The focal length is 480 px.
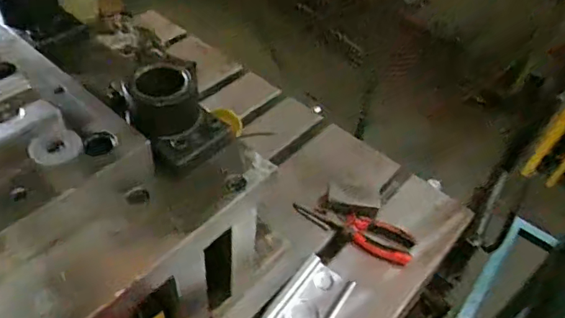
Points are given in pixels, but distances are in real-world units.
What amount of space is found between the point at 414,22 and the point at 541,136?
60.7 centimetres

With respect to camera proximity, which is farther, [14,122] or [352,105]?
[352,105]

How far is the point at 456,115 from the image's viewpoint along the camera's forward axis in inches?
45.54

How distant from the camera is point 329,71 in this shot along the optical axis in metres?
1.739

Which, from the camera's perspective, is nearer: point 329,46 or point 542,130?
point 542,130

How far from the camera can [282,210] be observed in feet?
2.581

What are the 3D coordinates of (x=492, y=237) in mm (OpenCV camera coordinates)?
(452, 169, 1038)

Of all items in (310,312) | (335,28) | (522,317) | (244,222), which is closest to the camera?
(244,222)

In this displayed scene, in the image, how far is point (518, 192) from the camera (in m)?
1.097

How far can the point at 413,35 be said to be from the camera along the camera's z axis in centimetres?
134.8

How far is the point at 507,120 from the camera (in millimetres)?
950

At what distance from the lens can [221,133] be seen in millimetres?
500

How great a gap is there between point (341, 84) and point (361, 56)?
0.515 feet

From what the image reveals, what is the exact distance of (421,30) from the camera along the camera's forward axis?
130.8 centimetres

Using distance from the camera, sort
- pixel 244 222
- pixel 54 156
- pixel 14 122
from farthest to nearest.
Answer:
1. pixel 244 222
2. pixel 14 122
3. pixel 54 156

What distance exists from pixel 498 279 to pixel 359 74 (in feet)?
2.514

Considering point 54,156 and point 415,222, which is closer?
point 54,156

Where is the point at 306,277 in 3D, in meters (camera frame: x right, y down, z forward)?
(0.034, 0.168, 0.683)

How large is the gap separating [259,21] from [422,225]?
44.62 inches

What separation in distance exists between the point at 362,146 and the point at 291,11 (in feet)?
3.112

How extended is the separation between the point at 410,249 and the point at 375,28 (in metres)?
0.889

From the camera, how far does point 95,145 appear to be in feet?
1.501

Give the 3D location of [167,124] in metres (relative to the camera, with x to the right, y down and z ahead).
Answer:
(-0.122, -0.037, 0.513)
